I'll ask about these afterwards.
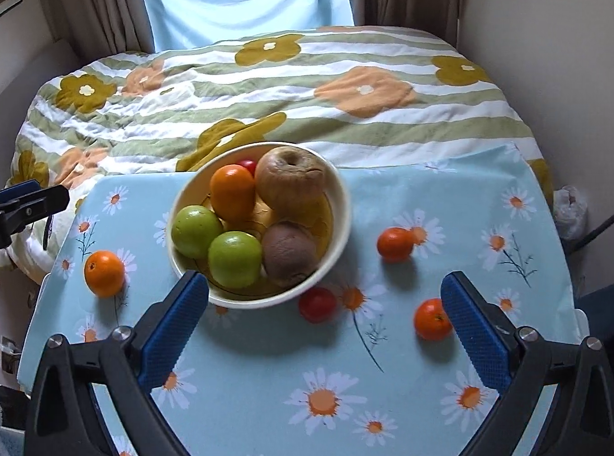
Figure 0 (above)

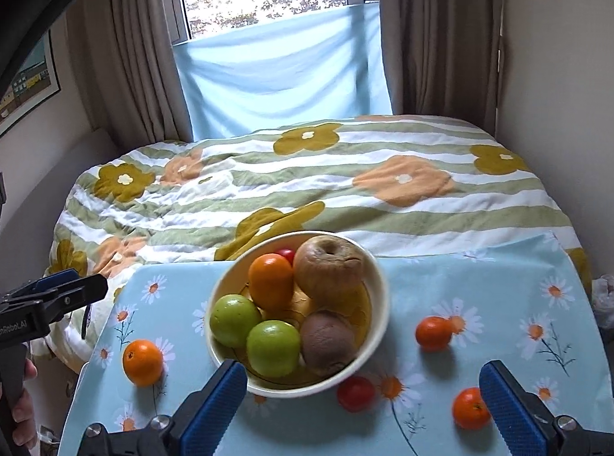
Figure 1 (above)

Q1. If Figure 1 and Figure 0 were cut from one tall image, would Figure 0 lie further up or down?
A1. Down

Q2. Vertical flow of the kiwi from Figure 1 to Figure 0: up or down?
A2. Up

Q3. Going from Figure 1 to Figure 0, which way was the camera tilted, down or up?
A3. Down

